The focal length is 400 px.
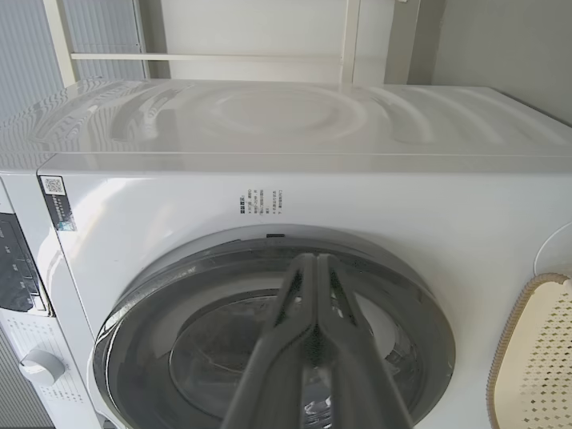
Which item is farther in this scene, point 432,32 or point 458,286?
point 432,32

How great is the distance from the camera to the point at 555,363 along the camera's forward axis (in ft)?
1.728

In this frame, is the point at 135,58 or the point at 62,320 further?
the point at 135,58

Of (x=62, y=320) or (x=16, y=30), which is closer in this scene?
(x=62, y=320)

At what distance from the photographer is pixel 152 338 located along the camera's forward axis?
1.624 feet

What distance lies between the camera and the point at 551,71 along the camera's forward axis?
1.926ft

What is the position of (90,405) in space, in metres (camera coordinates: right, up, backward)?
(-0.289, -0.281, -0.592)

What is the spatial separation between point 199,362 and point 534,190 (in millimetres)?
487

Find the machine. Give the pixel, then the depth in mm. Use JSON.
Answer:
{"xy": [354, 187], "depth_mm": 412}

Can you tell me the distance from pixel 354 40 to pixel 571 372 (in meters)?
0.923

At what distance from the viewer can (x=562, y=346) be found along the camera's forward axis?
51.4cm

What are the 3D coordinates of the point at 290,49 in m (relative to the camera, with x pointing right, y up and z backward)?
(0.013, 0.488, -1.139)

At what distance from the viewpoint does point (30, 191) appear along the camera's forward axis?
1.313 ft

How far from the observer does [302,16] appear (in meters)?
1.090

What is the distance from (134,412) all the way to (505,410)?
1.621 ft

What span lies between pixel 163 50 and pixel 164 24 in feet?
0.240

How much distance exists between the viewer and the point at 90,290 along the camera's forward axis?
476mm

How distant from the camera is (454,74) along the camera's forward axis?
0.915m
